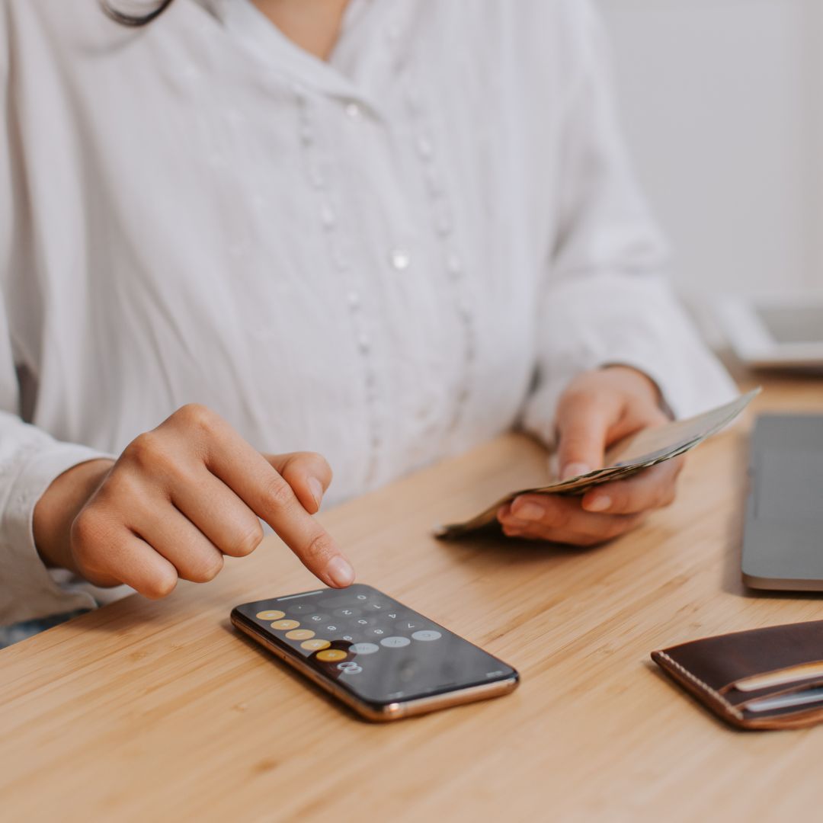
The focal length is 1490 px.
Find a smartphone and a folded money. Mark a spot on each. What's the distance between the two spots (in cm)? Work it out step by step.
Smartphone: pixel (374, 652), depth ≈ 64.5 cm
Folded money: pixel (625, 460), depth ≈ 82.0 cm
Difference in the image plane ≈ 15.4 cm
Depth difference = 82.0 - 64.5 = 17.5 cm
Straight-line distance = √(difference in the image plane² + depth difference²) = √(15.4² + 17.5²) = 23.3 cm
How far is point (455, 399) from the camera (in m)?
1.03
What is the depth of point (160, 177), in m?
0.89
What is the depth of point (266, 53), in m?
0.91
